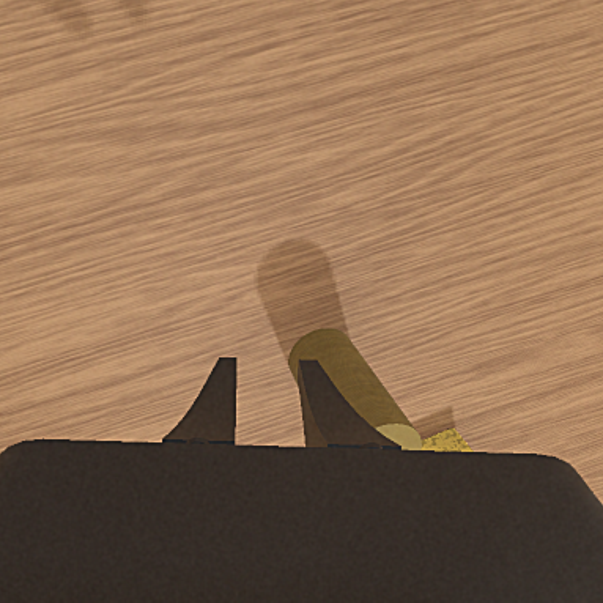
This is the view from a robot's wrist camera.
[request] Tell me the sideways distance I'd have to cover to line up with the cylinder at (356,383).
[reply] right by 0.053 m
[request] if the hand moves 0.04 m straight ahead, does it still fall short of the cylinder at (356,383)
Return a boolean.
[reply] true
[request] Which direction, up or down in its own view, must the hand go to point right at the cylinder at (356,383)?
[reply] down
